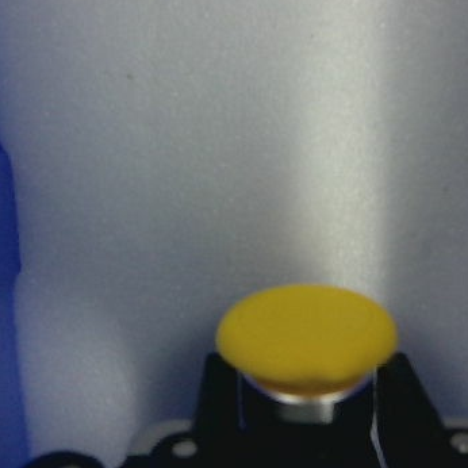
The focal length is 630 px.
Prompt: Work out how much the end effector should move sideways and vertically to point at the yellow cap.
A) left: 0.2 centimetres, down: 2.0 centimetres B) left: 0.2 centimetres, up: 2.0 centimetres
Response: B) left: 0.2 centimetres, up: 2.0 centimetres

